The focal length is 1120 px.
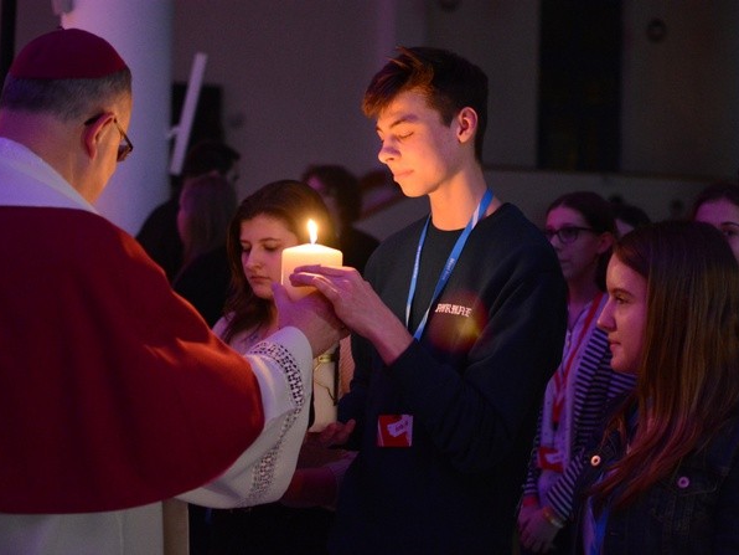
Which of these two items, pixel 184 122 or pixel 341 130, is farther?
pixel 341 130

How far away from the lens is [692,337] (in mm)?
2311

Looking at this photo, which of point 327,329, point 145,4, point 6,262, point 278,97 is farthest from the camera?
point 278,97

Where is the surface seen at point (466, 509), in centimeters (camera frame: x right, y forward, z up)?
(21, 237, -49)

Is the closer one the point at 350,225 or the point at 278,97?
the point at 350,225

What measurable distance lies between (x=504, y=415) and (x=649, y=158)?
31.9 feet

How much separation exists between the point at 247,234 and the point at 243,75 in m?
5.79

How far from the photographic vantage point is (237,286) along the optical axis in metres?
3.45

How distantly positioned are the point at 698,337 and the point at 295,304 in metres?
0.84

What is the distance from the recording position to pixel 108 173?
7.47 feet

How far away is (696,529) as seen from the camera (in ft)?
7.22

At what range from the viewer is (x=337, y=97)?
923 centimetres

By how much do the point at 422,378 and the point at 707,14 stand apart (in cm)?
1030

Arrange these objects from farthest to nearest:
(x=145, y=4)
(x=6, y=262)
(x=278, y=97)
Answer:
1. (x=278, y=97)
2. (x=145, y=4)
3. (x=6, y=262)

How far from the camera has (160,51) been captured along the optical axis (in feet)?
17.2

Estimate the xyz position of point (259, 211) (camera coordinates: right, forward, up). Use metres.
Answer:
(-0.32, 3.32, 0.19)

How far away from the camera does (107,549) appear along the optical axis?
2.11 metres

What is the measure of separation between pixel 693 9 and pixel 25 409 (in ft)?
35.4

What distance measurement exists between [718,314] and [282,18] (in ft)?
23.4

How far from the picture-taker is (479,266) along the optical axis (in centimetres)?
244

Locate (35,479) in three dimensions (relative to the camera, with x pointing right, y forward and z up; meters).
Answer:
(-0.57, 1.94, -0.35)

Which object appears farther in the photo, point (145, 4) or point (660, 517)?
point (145, 4)

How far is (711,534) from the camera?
2203mm
